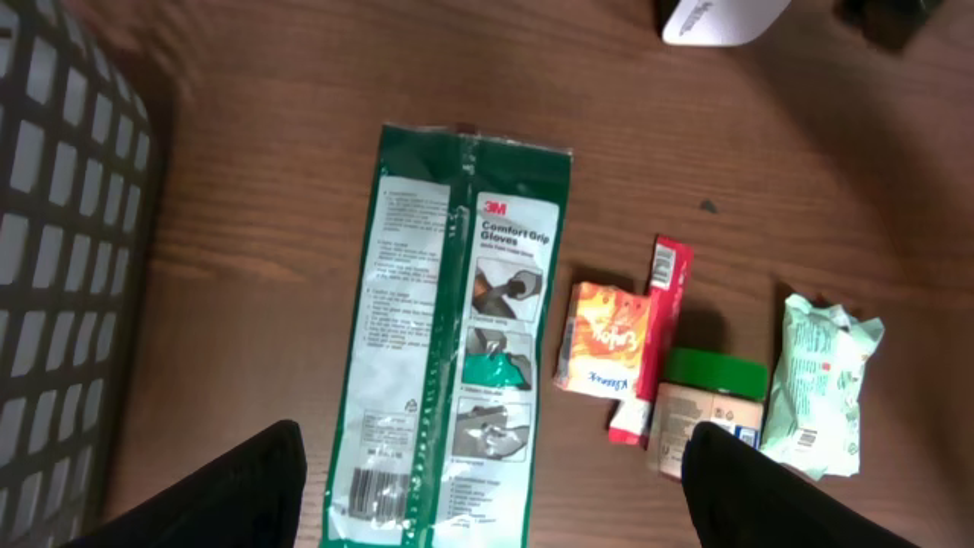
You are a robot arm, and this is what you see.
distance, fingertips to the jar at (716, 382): 26.1cm
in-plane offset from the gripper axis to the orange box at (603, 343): 7.7cm right / 11.8cm down
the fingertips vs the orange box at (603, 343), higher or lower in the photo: lower
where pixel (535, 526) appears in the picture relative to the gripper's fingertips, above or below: below
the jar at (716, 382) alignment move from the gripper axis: 14.2cm right / 12.6cm down
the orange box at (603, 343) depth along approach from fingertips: 21.1cm
